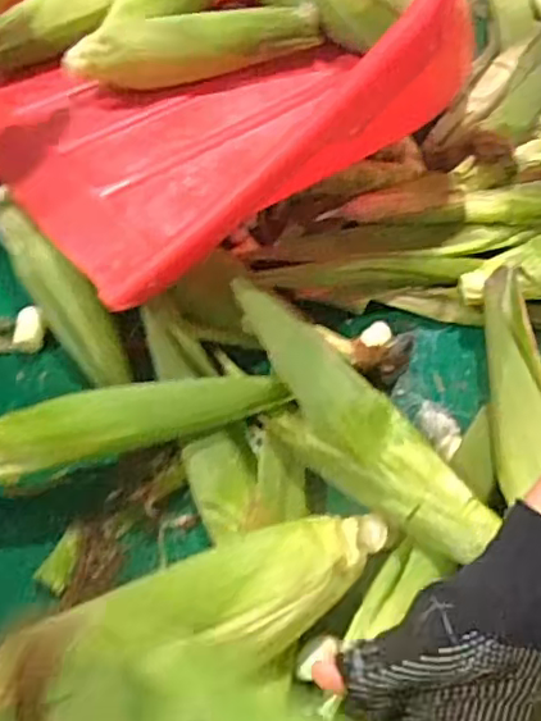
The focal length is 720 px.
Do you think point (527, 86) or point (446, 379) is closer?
point (446, 379)

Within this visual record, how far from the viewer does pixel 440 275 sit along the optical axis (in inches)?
23.02

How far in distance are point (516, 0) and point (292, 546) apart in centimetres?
65.1

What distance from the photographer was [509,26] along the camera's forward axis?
0.76 metres

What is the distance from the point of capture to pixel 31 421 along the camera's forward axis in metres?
0.52

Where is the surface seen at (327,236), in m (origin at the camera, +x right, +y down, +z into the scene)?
(0.051, -0.110, 0.623)

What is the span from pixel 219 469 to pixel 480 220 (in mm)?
294

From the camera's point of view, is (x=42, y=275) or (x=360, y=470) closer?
(x=360, y=470)

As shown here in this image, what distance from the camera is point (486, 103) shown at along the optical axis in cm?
66.7

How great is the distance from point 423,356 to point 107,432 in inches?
9.89

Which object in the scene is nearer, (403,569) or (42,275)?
(403,569)

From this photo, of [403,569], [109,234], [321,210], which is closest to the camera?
[403,569]

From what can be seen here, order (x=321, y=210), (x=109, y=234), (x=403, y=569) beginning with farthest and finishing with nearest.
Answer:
(x=321, y=210) → (x=109, y=234) → (x=403, y=569)

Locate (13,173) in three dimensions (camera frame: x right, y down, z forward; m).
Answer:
(-0.212, -0.160, 0.622)

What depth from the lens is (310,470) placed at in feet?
1.75

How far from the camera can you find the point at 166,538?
21.47 inches

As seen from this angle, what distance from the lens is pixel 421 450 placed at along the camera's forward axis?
489mm

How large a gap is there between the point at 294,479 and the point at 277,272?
0.16 m

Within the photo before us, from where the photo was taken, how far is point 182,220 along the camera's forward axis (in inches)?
22.57

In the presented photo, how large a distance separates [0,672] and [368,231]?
402 mm

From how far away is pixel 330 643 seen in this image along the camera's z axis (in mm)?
499

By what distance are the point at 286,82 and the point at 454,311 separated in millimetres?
281

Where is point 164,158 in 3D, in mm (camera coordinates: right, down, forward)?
(-89, -176, 619)
